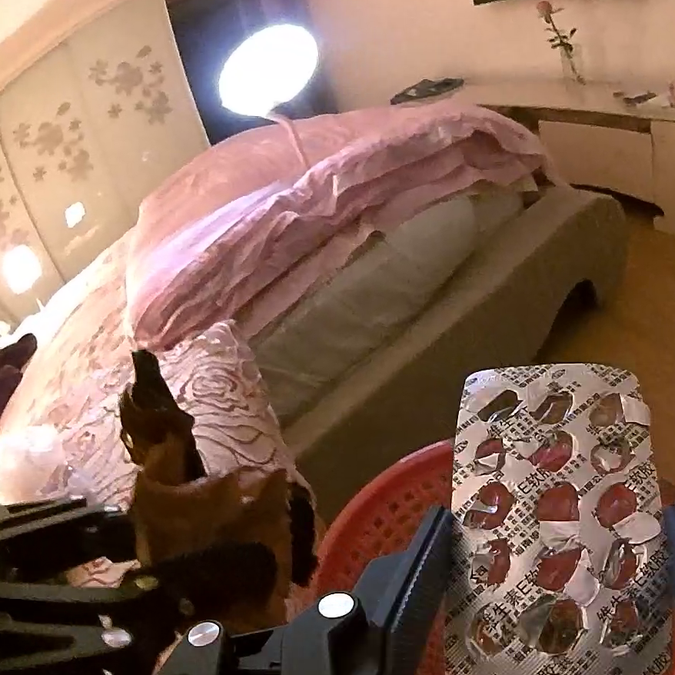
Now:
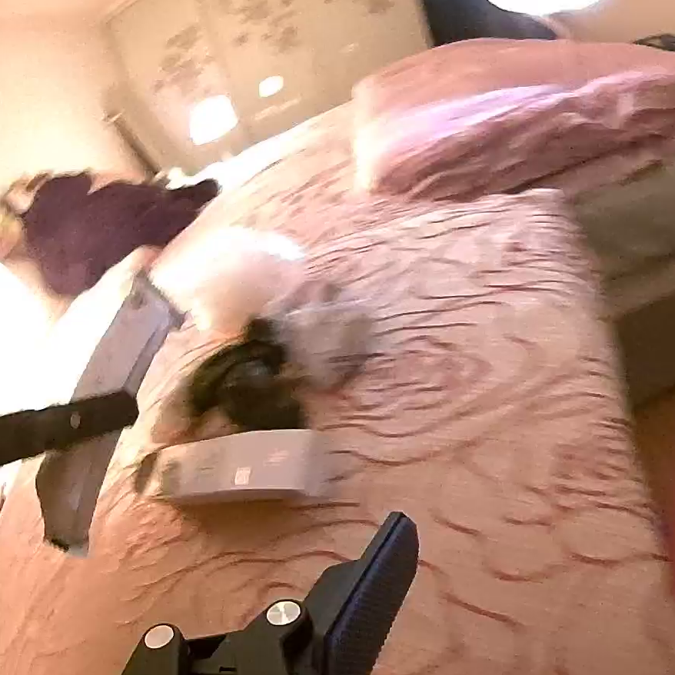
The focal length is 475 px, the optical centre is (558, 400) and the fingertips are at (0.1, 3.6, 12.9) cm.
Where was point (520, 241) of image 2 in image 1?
[184, 390]
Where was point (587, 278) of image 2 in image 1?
[232, 411]
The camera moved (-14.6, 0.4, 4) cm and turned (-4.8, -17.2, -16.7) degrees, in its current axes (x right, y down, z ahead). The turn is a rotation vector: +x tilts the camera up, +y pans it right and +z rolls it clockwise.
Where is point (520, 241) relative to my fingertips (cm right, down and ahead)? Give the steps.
In image 1: (184, 390)
Lens distortion: too large to triangulate
Estimated depth ~ 29.7 cm
Right of the camera ~ -2.5 cm
Down from the camera ~ -10.4 cm
From the fingertips = (right, down, depth) - fingertips = (-2.5, -10.4, 29.7) - (0.1, 3.6, 12.9) = (-2.6, -14.0, 16.8) cm
Between the fingers? no
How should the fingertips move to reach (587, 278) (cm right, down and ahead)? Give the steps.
In image 1: (232, 411)
Lens distortion: too large to triangulate
Estimated depth ~ 29.2 cm
Right of the camera ~ 1.9 cm
Down from the camera ~ -7.7 cm
From the fingertips = (right, down, depth) - fingertips = (1.9, -7.7, 29.2) - (0.1, 3.6, 12.9) = (1.8, -11.3, 16.3) cm
Between the fingers? no
